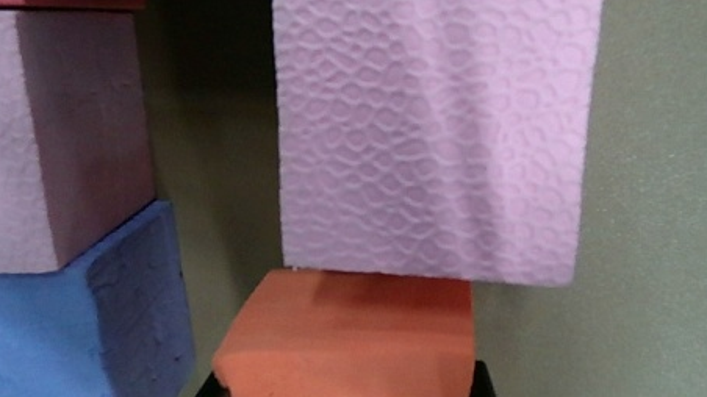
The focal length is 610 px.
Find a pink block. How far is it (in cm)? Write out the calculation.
Position in the image: (437, 83)
Endpoints: (281, 124), (586, 126)
Size in the image = √((586 - 281)² + (126 - 124)²) = 305 px
Actual size ≈ 5.7 cm
Depth = focal length × actual size / size in the image = 610 × 5.7 / 305 = 11.4 cm
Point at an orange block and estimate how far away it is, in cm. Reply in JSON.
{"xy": [346, 369], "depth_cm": 13.5}
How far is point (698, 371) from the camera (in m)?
0.182
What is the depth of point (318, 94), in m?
0.115
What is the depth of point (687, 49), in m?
0.160
